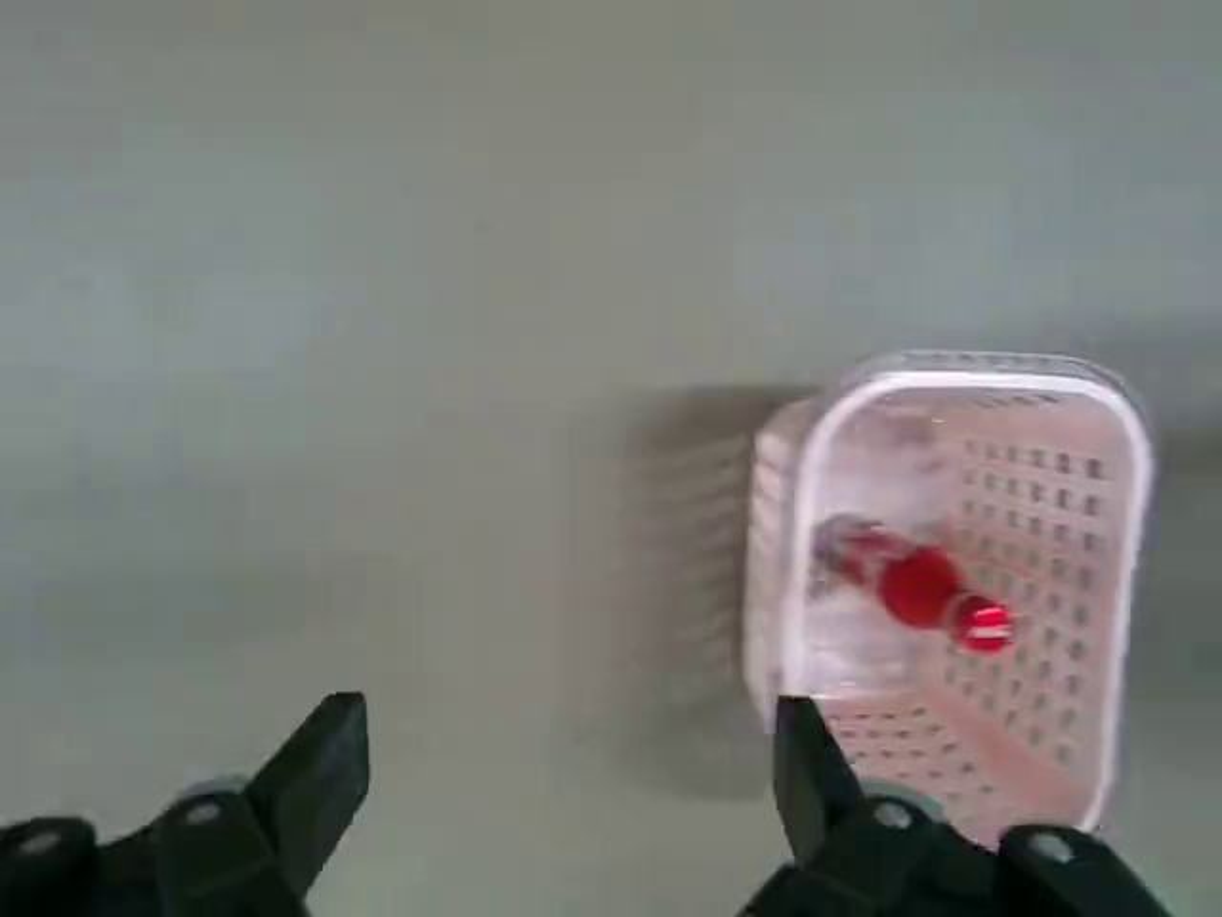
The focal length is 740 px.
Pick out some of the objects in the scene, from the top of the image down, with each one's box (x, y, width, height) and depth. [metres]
pink plastic basket: [743, 353, 410, 491], 0.457 m
red bottle: [815, 516, 199, 137], 0.413 m

